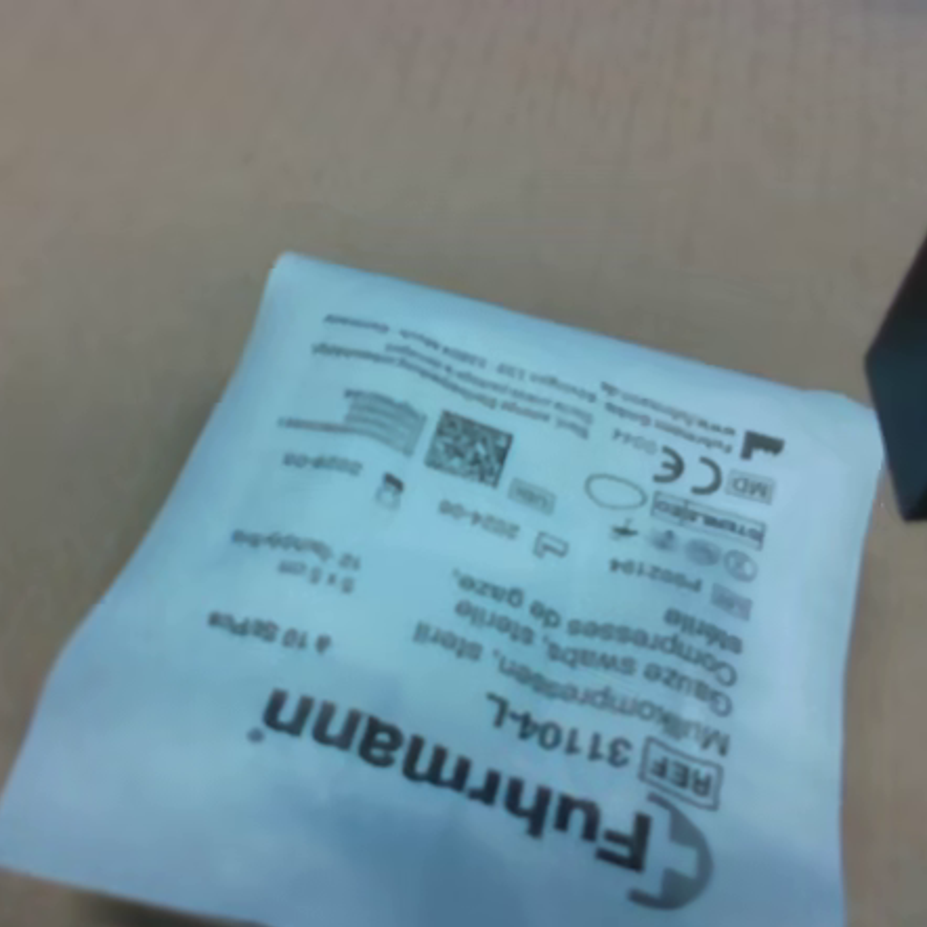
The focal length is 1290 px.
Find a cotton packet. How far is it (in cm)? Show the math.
Position in the image: (454, 682)
Edge pixels: (131, 560), (839, 745)
Apparent size = √((839 − 131)² + (745 − 560)²) = 732 px
Actual size ≈ 7.0 cm
Distance = focal length × actual size ÷ apparent size = 1290 × 7.0 ÷ 732 = 12.3 cm
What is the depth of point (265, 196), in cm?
19.4
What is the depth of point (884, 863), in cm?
14.4
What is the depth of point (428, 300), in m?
0.15
